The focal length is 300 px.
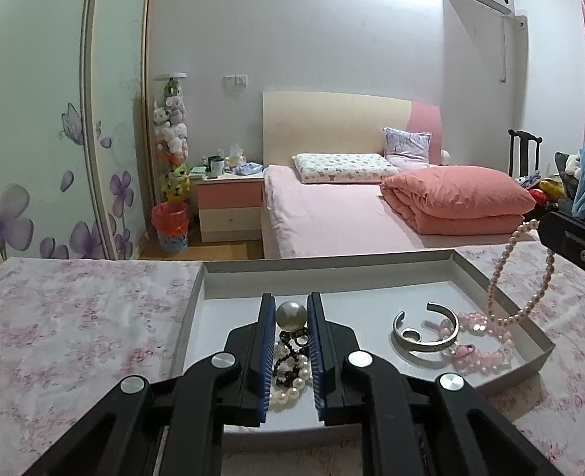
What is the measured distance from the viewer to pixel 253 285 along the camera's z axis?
1.083ft

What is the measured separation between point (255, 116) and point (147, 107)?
0.810 metres

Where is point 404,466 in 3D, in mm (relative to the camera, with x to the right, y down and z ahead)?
(22, 45, 43)

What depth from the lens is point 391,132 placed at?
2.073 m

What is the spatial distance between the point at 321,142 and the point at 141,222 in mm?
1430

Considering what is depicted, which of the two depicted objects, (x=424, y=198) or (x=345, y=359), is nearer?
(x=345, y=359)

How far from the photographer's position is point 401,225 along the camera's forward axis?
4.234ft

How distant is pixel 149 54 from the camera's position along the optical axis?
1.718m

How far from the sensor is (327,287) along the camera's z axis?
337mm

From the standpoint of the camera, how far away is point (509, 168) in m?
2.044

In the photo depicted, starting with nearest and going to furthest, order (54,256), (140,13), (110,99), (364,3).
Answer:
(54,256)
(110,99)
(140,13)
(364,3)

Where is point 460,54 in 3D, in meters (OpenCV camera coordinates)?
(1.521, -1.637, 2.001)

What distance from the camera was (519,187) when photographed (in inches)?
44.93

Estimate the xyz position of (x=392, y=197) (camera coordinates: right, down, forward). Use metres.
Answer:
(0.526, -0.209, 1.501)

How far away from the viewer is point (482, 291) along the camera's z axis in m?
0.300

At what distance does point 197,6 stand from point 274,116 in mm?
1080

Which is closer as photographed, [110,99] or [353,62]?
[110,99]

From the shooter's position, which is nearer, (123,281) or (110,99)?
(123,281)

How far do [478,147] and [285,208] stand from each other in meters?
2.179

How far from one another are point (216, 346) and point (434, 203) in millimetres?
1109

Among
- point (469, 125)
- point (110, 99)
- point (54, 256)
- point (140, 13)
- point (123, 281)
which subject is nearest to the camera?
point (123, 281)

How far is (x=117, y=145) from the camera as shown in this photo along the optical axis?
4.864 feet

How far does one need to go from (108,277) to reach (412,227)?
1.225 meters
